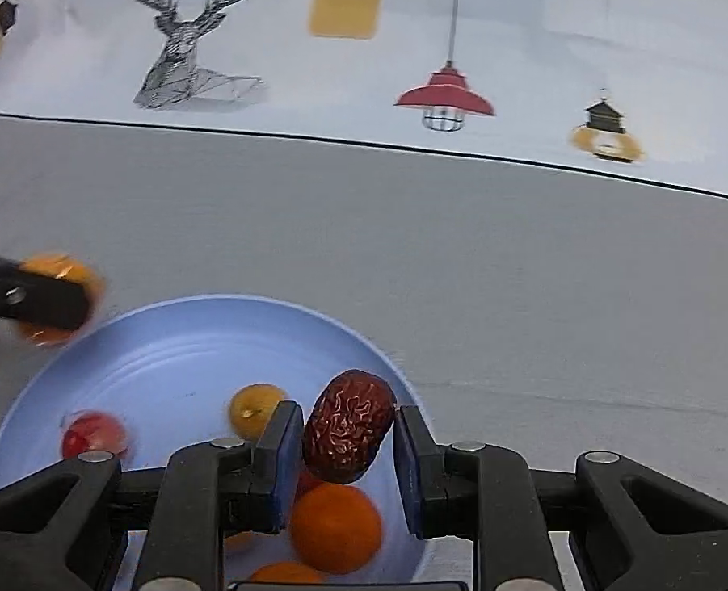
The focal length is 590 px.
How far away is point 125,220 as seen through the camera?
0.390 m

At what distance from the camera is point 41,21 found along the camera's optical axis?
532 mm

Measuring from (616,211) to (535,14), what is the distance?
0.201 meters

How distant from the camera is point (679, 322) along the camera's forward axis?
1.084ft

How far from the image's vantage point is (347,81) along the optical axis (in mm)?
498

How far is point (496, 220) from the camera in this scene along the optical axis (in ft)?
1.289

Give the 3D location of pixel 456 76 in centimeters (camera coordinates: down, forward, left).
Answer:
(-18.6, 48.9, -8.0)

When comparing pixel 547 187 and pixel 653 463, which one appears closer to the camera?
pixel 653 463

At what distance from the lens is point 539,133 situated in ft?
1.522

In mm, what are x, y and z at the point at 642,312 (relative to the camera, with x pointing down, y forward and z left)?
(11, 337, -167)

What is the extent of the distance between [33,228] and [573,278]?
36.2 centimetres

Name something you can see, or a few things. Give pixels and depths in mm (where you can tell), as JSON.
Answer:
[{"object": "wrinkled red date", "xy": [346, 423], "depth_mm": 139}, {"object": "small yellow fruit", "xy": [251, 408]}, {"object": "light blue plate", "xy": [192, 333], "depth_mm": 305}, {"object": "red wrapped fruit", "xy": [87, 434], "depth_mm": 245}]

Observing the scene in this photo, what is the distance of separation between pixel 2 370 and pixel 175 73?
33.3 centimetres

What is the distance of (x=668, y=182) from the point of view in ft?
1.407

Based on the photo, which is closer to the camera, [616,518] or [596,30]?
[616,518]

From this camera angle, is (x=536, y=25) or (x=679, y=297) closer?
(x=679, y=297)

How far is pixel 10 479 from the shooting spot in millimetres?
234

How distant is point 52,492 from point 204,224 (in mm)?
323
